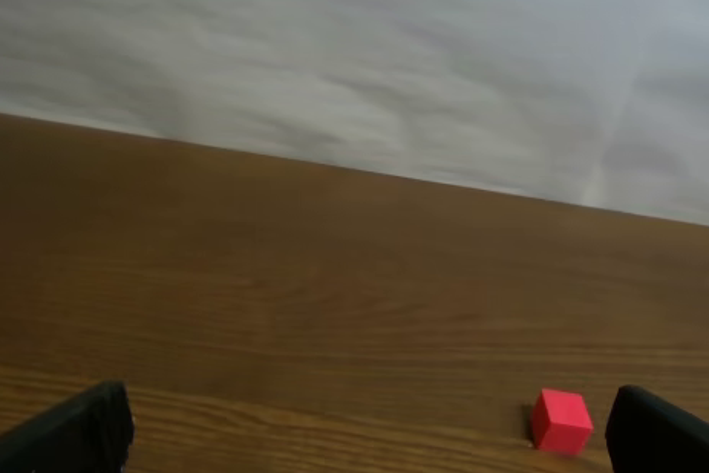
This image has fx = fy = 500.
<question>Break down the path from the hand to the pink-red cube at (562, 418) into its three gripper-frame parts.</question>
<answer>11.0 cm right, 15.8 cm down, 15.2 cm forward</answer>
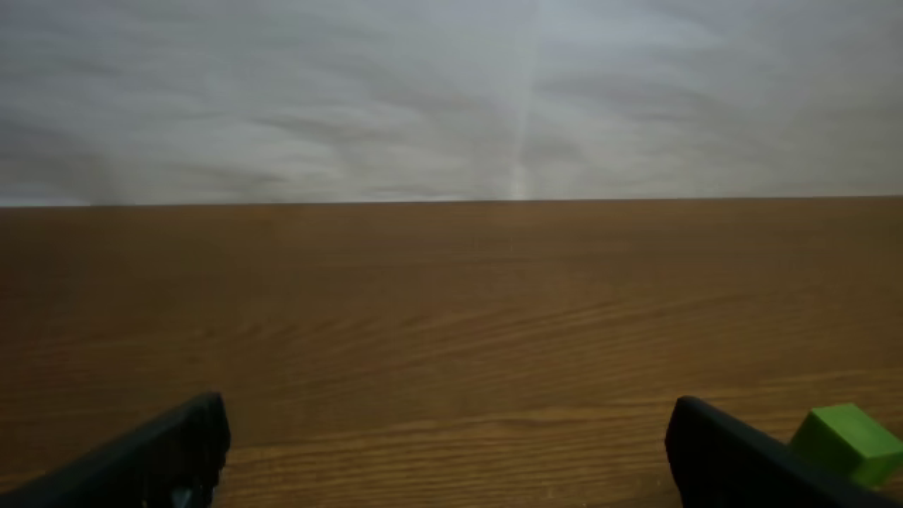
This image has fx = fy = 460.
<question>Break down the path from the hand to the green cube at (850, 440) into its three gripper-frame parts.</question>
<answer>18.1 cm right, 9.4 cm down, 8.9 cm forward</answer>
